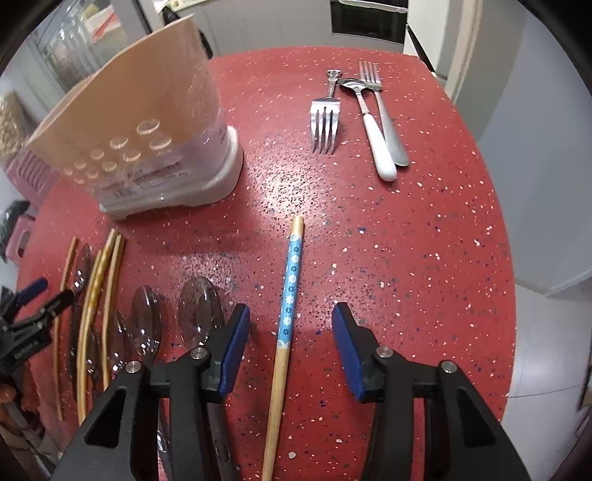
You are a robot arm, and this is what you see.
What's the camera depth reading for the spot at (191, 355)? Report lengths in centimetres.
7.3
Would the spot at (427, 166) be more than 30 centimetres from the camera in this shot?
No
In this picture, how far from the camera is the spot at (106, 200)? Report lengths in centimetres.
15.0
